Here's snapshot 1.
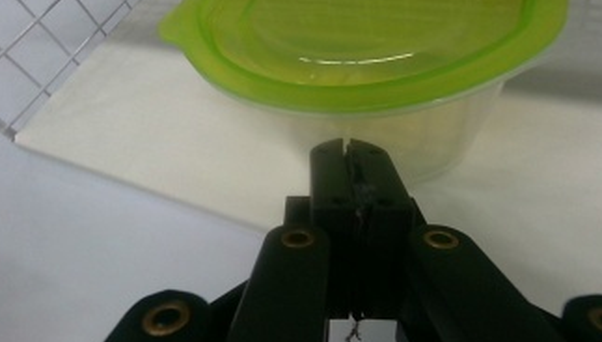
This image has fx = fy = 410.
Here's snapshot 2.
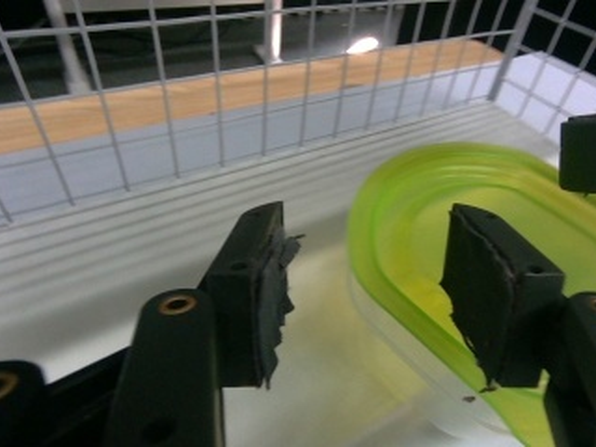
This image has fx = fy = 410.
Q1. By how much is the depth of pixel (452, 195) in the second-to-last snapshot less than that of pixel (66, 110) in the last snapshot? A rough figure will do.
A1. 18 centimeters.

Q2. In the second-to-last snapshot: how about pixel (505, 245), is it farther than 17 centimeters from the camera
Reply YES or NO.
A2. NO.

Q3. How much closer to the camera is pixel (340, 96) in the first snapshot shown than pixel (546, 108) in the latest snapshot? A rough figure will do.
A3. 24 centimeters.

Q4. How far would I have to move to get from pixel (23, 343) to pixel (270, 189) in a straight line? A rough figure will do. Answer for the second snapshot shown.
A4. 13 centimeters.

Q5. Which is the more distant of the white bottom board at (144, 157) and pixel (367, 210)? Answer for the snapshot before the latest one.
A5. The white bottom board at (144, 157).

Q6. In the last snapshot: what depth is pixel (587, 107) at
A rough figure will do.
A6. 35 centimeters.

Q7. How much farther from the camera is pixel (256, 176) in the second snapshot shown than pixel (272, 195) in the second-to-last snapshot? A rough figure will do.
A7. 8 centimeters.

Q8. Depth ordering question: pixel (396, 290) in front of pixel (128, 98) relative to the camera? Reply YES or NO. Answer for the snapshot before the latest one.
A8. YES.

